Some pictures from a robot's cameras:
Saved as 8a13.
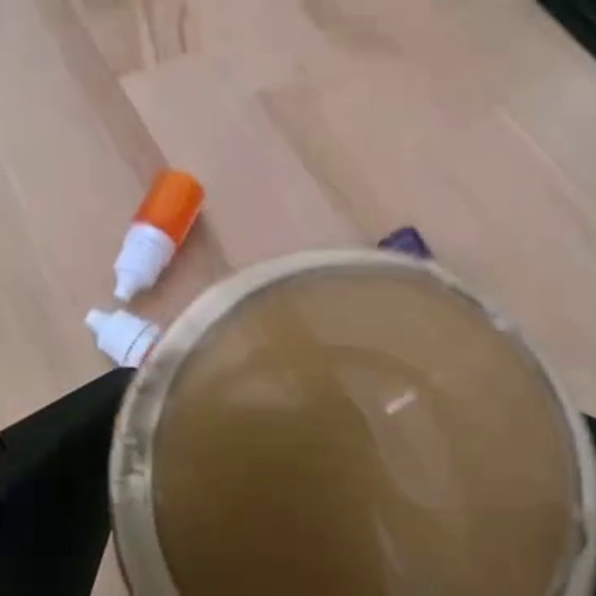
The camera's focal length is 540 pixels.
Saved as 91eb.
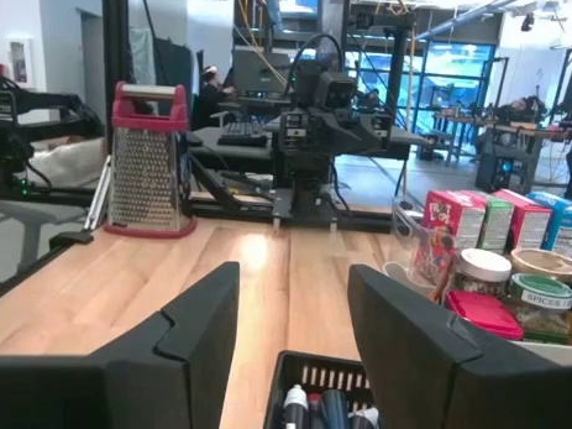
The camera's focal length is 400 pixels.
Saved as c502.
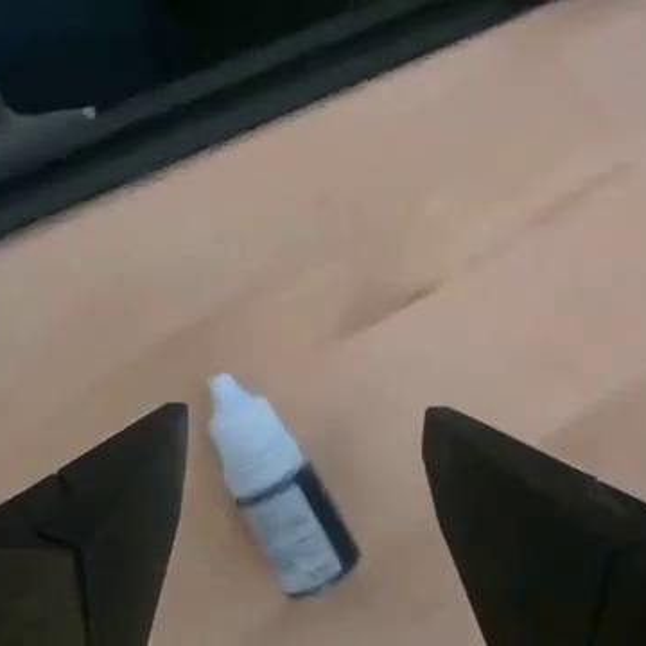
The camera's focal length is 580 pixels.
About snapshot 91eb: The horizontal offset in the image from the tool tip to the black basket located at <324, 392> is 33 mm to the right.
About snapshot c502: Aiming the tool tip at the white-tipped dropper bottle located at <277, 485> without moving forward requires 8 mm to the left and 18 mm down.
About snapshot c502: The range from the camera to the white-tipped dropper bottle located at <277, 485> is 120 mm.
